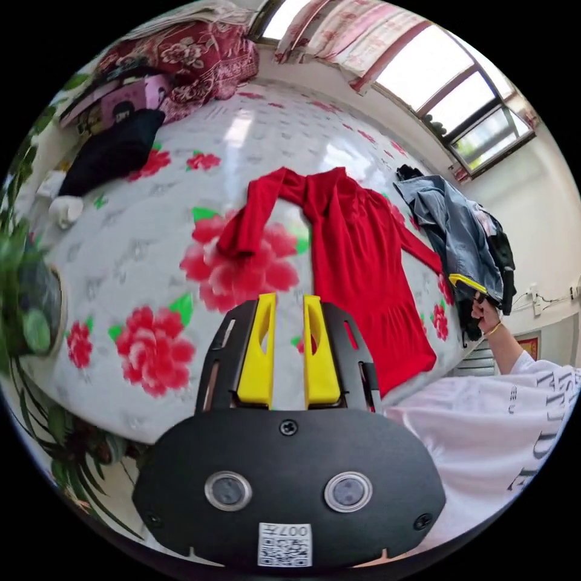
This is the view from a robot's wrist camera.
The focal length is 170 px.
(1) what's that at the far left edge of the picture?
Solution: green leafy plants
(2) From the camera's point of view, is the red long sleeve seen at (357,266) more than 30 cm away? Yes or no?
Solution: Yes
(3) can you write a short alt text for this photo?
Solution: a fisheye view past a black and yellow gripper, with clothes laid out and piled up in a bright room.
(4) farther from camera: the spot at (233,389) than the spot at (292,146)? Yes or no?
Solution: No
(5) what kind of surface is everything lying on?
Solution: it's a big white surface printed with pink-red flowers and green leaves.
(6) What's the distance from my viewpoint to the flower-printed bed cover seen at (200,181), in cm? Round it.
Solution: 29 cm
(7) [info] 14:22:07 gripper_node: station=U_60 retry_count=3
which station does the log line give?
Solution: U_60
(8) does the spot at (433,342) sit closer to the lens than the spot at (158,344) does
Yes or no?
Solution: No
